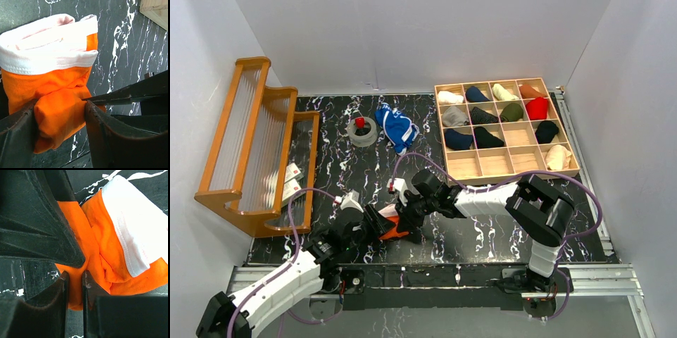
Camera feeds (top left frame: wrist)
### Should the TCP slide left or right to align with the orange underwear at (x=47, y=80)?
Left

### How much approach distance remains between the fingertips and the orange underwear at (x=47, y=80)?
5 mm

